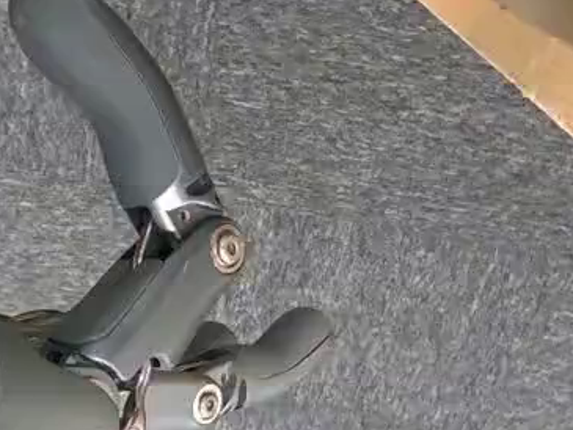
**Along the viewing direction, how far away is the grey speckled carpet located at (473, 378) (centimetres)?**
The camera is 99.5 cm from the grey speckled carpet located at (473, 378).

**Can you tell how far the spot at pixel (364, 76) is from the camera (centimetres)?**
It's roughly 79.8 cm from the lens.

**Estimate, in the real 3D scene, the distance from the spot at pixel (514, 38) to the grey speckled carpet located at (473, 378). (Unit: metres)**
0.861 m or so.

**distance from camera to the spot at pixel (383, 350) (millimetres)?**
It's roughly 972 mm from the lens.

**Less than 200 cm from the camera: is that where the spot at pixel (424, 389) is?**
Yes

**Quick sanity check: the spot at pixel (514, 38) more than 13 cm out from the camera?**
Yes

